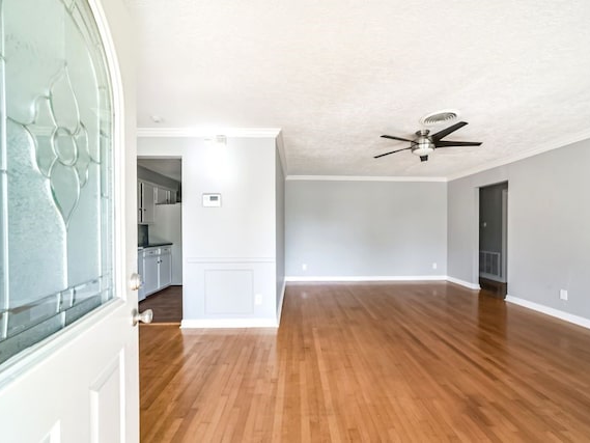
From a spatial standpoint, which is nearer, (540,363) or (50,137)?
(50,137)

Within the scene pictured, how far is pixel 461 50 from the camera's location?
1702mm

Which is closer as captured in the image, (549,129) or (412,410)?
(412,410)

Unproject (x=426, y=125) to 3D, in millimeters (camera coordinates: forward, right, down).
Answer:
(2879, 1470, -1071)

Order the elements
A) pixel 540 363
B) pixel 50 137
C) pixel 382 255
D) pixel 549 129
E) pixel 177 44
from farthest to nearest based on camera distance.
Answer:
pixel 382 255 → pixel 549 129 → pixel 540 363 → pixel 177 44 → pixel 50 137

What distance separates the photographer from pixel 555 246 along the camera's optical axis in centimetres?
347

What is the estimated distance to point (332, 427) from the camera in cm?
161

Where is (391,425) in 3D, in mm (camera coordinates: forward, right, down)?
(1618, 603, 1271)

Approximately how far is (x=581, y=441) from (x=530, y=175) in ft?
11.9

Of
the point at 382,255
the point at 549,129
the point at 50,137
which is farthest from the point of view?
the point at 382,255

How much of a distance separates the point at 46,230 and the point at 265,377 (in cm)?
200

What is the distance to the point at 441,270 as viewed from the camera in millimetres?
5953

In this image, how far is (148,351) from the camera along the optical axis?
8.83 ft

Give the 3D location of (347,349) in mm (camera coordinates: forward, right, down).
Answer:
(2644, 540, 1289)

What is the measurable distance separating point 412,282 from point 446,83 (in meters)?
4.59

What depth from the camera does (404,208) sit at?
5.99 m

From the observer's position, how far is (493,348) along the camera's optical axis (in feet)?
8.53

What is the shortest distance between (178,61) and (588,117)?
13.3 ft

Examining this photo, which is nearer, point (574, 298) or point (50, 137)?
point (50, 137)

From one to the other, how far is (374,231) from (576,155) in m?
3.41

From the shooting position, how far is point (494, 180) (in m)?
4.55

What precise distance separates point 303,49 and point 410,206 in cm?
507

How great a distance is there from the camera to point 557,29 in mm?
1504
